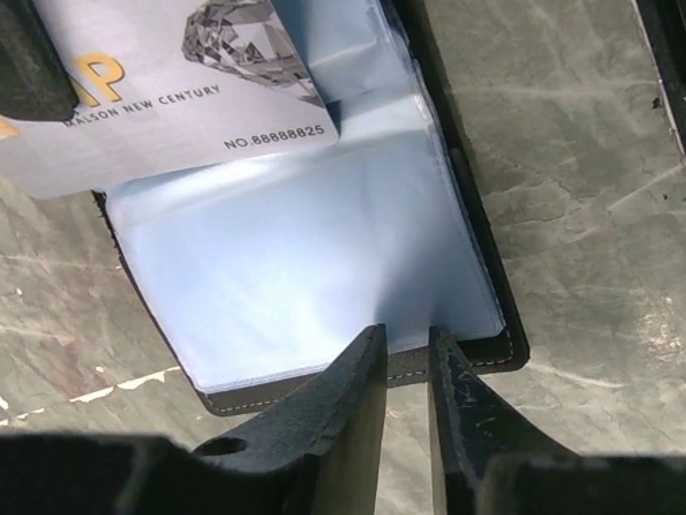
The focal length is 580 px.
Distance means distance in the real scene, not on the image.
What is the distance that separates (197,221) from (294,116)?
0.044m

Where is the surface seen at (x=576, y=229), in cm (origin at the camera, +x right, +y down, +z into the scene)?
(5.3, -0.6, 12.5)

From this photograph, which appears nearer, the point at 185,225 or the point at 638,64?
the point at 638,64

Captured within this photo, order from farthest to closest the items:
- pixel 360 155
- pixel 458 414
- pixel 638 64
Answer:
pixel 360 155
pixel 638 64
pixel 458 414

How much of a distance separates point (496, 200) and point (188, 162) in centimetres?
7.3

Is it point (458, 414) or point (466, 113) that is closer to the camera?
point (458, 414)

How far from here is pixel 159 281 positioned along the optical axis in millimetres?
170

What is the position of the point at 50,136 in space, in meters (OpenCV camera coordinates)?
(-0.064, -0.027, 0.141)

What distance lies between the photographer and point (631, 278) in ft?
0.409

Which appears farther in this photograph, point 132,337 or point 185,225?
point 132,337

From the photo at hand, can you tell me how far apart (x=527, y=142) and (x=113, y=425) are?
180mm

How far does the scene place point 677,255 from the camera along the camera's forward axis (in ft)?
0.389

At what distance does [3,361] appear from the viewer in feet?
0.766

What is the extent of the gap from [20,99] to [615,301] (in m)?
0.131

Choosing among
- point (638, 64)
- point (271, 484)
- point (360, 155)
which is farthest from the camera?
point (360, 155)

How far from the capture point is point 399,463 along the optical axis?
176 millimetres

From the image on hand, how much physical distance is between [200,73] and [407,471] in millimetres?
125

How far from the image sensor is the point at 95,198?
178 millimetres

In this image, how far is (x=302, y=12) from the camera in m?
0.121

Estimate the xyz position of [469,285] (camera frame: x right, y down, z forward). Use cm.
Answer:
(3.1, 0.7, 13.8)

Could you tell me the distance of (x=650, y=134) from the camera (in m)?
0.112

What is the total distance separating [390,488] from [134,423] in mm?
97

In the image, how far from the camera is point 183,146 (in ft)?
0.461
